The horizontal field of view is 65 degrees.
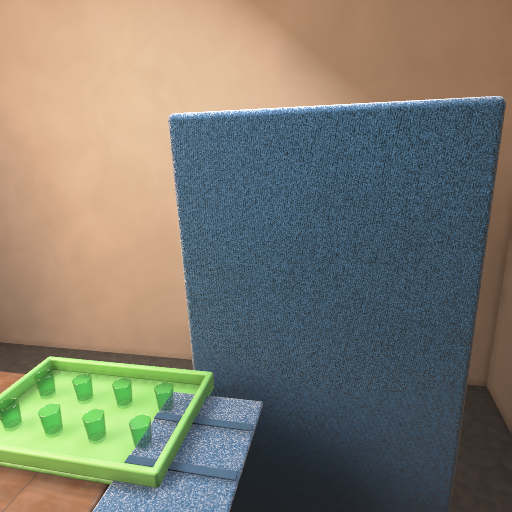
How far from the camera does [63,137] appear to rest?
2.466 meters

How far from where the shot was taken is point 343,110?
1.060 meters

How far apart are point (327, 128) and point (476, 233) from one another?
49.1 centimetres

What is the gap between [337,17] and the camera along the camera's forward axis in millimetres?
1952

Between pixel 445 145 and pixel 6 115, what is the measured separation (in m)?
2.588

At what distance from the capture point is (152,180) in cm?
242.4

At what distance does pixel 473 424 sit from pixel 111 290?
7.536 feet

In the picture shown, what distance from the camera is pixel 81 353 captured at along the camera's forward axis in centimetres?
290.3

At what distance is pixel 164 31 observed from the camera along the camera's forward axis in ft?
7.046

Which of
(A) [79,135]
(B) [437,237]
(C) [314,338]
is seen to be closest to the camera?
(B) [437,237]

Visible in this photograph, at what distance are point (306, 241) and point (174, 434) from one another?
24.88 inches

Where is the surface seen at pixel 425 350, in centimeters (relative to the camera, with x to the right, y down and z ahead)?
(51.2, 28.6, 121.3)

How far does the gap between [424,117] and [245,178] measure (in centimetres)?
50.0

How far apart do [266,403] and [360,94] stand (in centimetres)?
155.5

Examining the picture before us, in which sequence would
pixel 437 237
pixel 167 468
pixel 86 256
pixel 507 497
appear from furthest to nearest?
1. pixel 86 256
2. pixel 507 497
3. pixel 437 237
4. pixel 167 468

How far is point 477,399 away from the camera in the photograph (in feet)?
7.384

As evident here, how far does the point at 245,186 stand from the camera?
118.0 centimetres

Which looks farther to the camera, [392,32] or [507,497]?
[392,32]

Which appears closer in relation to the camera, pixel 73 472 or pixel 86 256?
pixel 73 472

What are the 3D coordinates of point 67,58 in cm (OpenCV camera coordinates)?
(-108.4, -113.6, 230.9)

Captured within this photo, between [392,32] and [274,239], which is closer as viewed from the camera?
[274,239]

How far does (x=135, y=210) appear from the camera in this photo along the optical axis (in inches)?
98.82

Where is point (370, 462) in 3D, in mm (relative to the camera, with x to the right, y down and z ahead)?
(394, 710, 1380)
